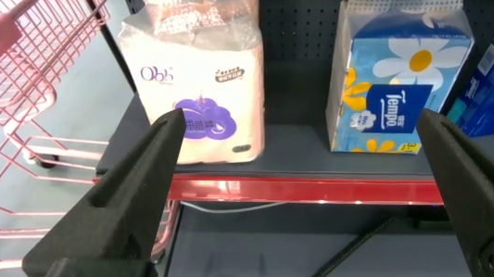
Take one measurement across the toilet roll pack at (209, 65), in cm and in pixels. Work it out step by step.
Real size ≈ 14.7 cm
Edge pixels: (132, 73), (261, 61)
Size in the image = √((261 - 132)² + (73 - 61)²) = 130 px
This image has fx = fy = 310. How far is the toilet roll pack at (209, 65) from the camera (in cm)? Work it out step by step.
Distance from the camera = focal length · real size / size in the image = 310 · 14.7 / 130 = 35.1 cm
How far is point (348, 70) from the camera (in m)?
0.341
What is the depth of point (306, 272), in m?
0.715
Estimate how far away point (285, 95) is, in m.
0.534
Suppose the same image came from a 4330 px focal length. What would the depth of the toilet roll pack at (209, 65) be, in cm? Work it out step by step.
Distance from the camera = focal length · real size / size in the image = 4330 · 14.7 / 130 = 489.6 cm
